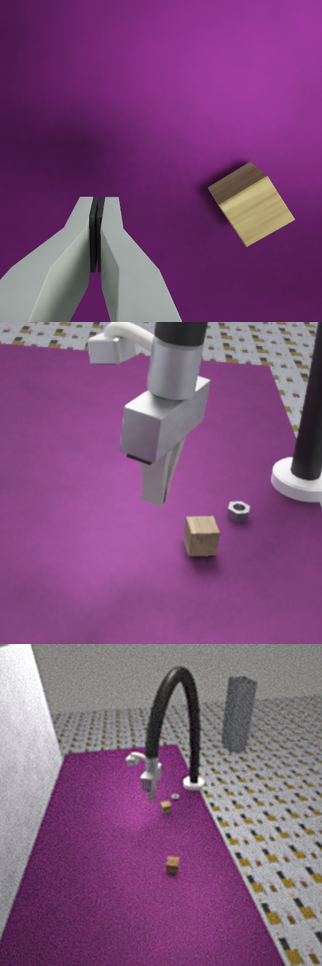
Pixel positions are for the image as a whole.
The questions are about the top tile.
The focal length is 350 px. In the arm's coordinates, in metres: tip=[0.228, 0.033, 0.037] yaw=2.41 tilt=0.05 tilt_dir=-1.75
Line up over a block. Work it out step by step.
Block: at (251, 203)
Going straight down, the gripper lands at: (115, 155)
Gap right in the image ≈ 0.083 m
Gap up in the image ≈ -0.019 m
Image right, in the arm's axes = (cos(yaw), sin(yaw)) = (cos(2.41), sin(2.41)) = (-0.744, 0.668)
Image up, in the arm's axes = (-sin(yaw), cos(yaw)) = (-0.668, -0.744)
Move = gap right × image right + gap up × image up = 0.083 × (-0.744, 0.668) + (-0.019) × (-0.668, -0.744) = (-0.049, 0.070) m
New position = tip + move = (0.228, 0.033) + (-0.049, 0.070) = (0.179, 0.103) m
Distance to move = √((-0.049)² + 0.070²) = 0.085 m
Lined up to begin with (within 0.02 m)? 0.085 ≥ 0.02, so no
